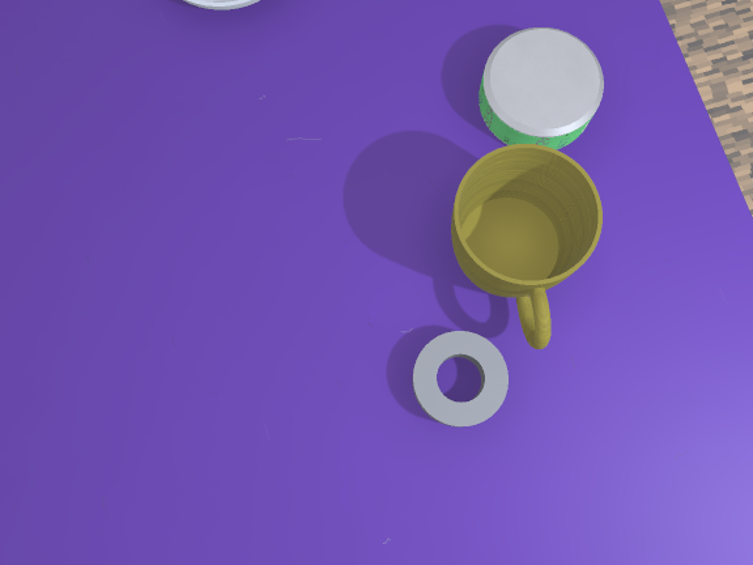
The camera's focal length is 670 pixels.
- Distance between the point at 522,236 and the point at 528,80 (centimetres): 11 cm
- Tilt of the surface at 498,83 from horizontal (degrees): 0 deg
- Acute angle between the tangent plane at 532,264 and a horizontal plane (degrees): 0 deg
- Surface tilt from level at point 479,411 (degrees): 0 deg
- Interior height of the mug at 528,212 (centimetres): 7 cm
